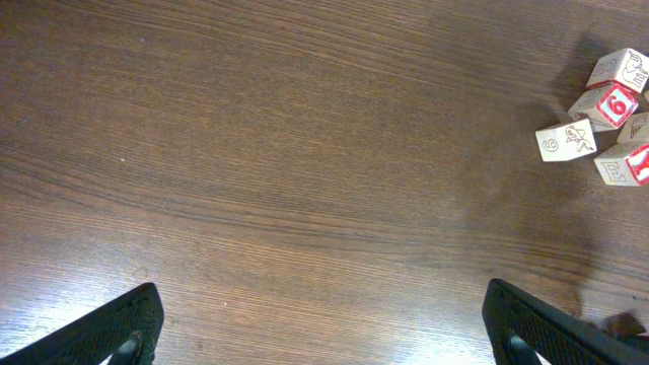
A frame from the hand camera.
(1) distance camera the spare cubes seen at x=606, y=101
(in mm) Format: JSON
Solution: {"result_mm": 288}
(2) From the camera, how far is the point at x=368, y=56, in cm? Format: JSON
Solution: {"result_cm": 30.6}
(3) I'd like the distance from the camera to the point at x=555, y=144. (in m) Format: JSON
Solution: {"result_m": 0.297}
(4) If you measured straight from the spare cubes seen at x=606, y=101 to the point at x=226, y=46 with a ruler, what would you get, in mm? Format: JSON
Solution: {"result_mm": 343}
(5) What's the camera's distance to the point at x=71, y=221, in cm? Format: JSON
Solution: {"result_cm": 29.2}
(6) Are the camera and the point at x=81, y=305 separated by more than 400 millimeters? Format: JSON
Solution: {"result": false}
